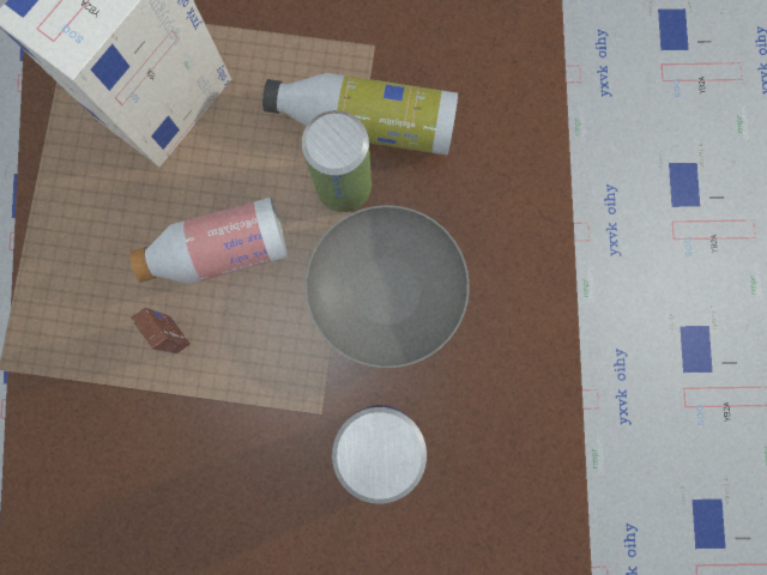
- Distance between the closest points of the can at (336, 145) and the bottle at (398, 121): 1.2 cm
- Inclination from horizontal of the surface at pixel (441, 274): 32°
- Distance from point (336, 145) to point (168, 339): 21.5 cm
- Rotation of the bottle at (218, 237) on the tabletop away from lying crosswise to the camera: 16°
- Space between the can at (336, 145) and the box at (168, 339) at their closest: 17.7 cm
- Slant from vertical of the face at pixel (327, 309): 53°
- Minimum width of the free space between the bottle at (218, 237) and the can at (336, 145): 4.1 cm
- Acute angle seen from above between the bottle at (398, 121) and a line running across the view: 9°
